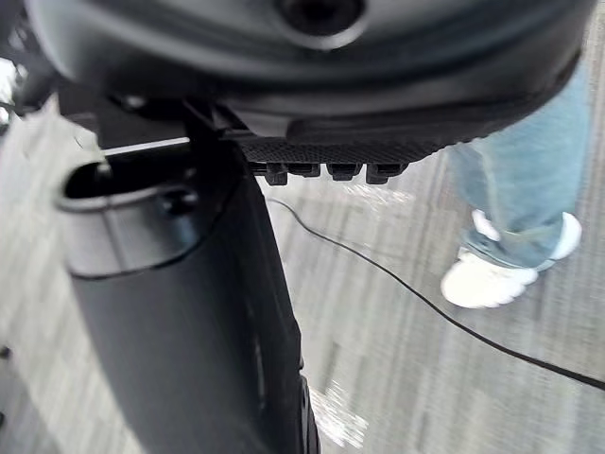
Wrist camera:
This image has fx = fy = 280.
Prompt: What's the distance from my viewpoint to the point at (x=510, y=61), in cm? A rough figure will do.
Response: Depth: 4 cm.

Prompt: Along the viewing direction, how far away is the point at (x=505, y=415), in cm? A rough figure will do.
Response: Somewhere near 51 cm.

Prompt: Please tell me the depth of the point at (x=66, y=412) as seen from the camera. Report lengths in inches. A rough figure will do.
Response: The camera is 48 in from the point at (x=66, y=412).

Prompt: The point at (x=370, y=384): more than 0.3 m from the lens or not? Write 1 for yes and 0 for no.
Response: 1

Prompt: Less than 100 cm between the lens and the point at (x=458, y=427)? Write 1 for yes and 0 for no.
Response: 1

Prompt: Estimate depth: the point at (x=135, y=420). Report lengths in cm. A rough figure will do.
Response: 5 cm from the camera.

